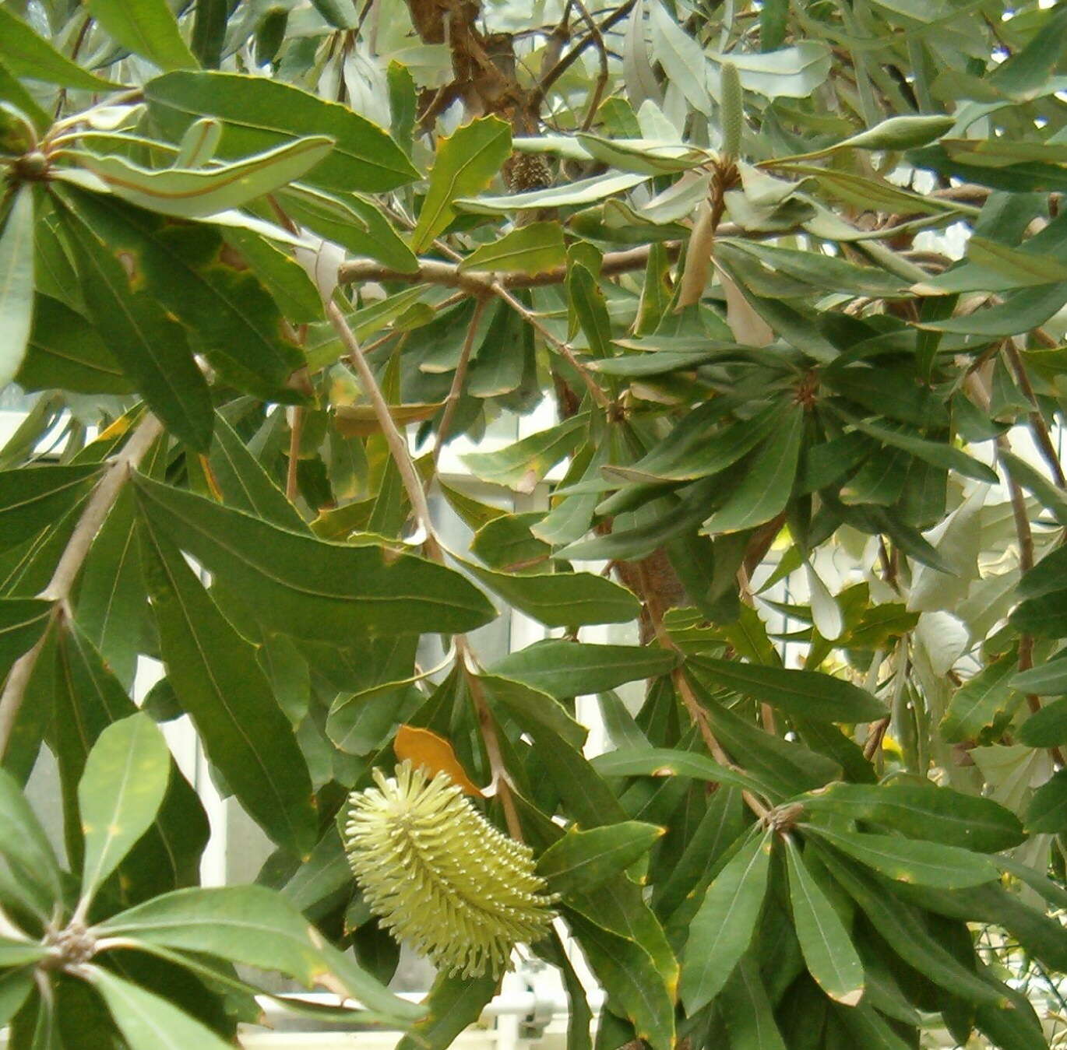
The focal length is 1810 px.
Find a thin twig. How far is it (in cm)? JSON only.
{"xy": [433, 553], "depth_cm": 82.7}
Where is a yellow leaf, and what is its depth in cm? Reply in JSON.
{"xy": [432, 756], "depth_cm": 77.6}
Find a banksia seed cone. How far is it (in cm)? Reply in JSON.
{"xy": [444, 872], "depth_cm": 74.4}
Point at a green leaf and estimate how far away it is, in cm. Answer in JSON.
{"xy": [315, 574], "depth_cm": 71.8}
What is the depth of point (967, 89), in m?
0.983
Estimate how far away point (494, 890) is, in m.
0.758
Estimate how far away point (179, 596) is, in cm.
76.1
